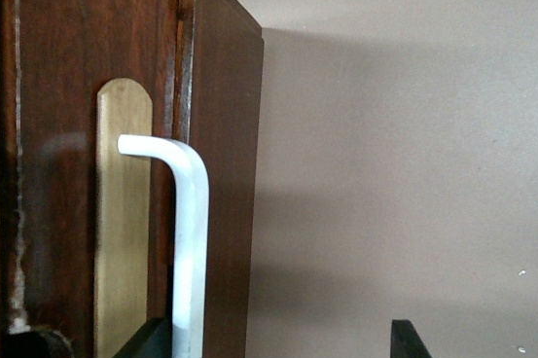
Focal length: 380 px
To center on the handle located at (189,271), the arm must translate left.
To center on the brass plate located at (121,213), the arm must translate left.
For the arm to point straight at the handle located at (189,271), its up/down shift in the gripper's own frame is 1.5 in up.
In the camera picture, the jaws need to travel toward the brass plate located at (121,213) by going up.
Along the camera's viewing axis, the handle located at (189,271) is 5.4 in out.
